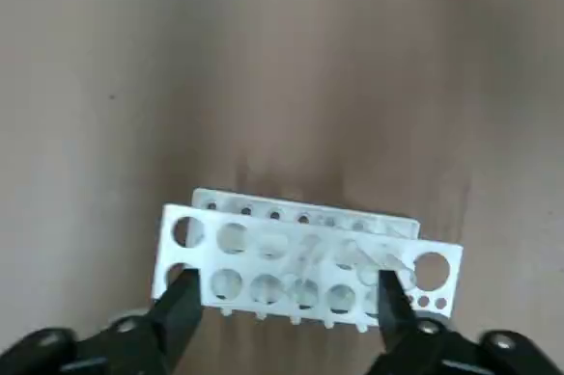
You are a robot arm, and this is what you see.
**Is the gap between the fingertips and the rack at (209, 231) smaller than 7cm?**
no

